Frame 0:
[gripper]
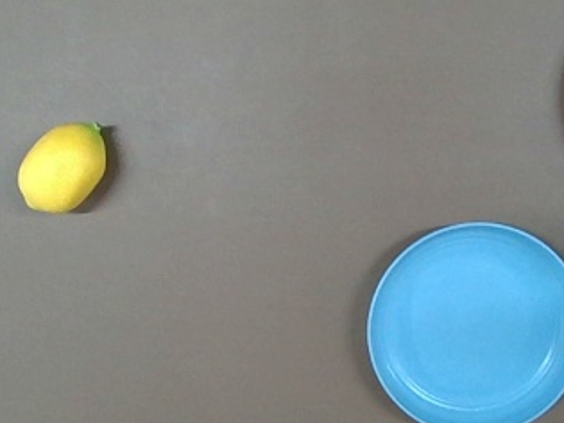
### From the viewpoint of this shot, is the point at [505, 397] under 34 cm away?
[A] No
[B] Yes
[A] No

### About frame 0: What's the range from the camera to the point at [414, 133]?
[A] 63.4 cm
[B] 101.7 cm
[A] 63.4 cm

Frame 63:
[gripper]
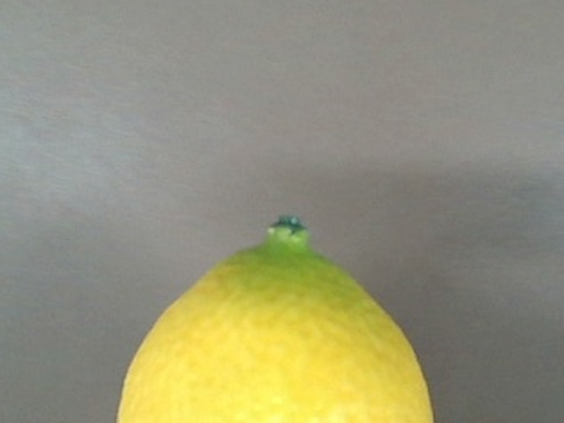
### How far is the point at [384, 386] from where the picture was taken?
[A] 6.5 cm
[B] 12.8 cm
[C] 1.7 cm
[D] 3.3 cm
[B] 12.8 cm

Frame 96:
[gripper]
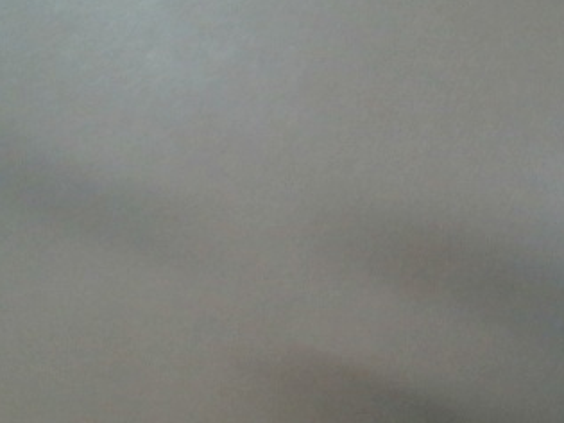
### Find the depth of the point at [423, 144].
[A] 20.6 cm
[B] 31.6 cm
[B] 31.6 cm

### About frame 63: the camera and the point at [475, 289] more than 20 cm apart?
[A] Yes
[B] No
[A] Yes

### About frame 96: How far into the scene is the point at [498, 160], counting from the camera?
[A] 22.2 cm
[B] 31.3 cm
[B] 31.3 cm

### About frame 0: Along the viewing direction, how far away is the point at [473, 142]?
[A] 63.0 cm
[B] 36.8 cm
[A] 63.0 cm

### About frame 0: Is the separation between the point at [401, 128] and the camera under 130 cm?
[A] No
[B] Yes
[B] Yes

